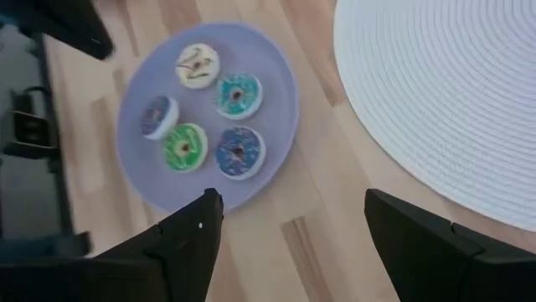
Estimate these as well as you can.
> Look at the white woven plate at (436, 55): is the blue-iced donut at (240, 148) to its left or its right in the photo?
left
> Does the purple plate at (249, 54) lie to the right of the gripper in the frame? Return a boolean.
false
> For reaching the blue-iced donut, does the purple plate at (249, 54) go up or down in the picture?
down
